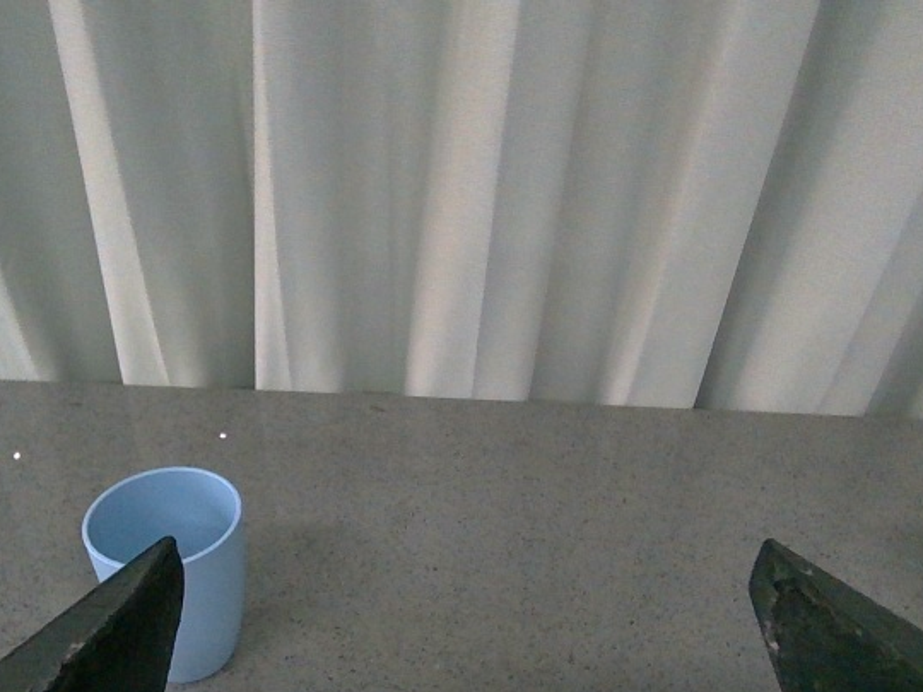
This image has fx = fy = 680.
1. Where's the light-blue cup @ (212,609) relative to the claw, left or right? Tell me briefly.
Left, as far as I can tell.
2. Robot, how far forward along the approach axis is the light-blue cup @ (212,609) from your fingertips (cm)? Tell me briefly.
It's 18.0 cm.
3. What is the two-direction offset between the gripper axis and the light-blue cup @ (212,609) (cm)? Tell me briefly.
Shift 10.5 cm left and 19.3 cm down.
